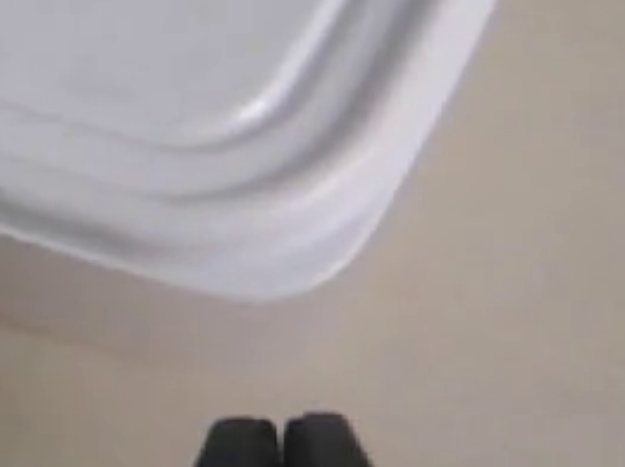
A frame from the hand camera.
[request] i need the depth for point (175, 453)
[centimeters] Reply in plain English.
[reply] About 17.8 cm from the camera.
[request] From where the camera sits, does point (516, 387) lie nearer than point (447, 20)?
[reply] no
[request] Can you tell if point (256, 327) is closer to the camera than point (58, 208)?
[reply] no
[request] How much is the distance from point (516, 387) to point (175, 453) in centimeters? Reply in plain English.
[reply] My estimate is 5.3 cm.
